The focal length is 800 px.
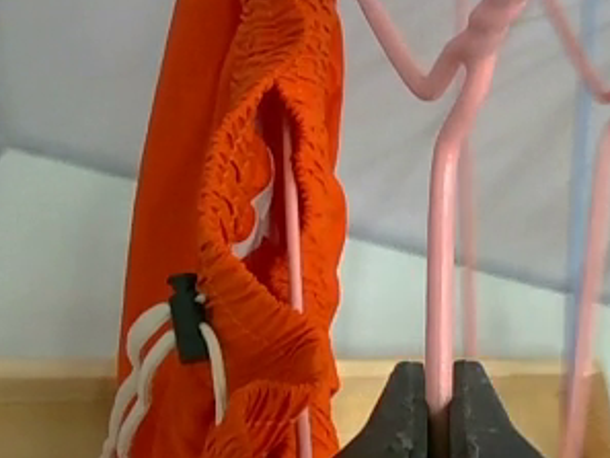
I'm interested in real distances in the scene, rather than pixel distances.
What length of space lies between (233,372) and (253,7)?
0.098 m

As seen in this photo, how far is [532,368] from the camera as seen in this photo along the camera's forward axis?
2.264 ft

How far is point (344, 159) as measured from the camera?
70.8 centimetres

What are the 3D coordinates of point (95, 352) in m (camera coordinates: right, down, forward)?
(-0.163, 0.099, 0.663)

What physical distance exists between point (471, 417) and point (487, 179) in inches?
23.91

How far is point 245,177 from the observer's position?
211 mm

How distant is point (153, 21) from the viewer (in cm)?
61.5

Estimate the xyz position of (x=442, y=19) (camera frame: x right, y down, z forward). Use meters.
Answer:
(0.096, -0.146, 0.566)

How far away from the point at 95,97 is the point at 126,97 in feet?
0.084

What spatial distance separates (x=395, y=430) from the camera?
0.338 feet

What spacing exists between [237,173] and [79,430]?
463mm

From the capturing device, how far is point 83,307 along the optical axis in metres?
0.684

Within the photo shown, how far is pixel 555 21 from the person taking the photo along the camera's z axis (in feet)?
1.799

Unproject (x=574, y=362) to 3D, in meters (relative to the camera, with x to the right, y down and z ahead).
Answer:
(0.248, 0.125, 0.714)

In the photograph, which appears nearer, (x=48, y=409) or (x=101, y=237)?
(x=48, y=409)

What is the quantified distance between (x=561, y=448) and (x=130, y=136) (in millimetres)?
470

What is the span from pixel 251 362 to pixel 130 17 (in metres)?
0.473

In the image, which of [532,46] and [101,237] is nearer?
[532,46]

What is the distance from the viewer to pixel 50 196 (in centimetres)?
73.4

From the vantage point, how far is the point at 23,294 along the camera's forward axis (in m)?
0.679
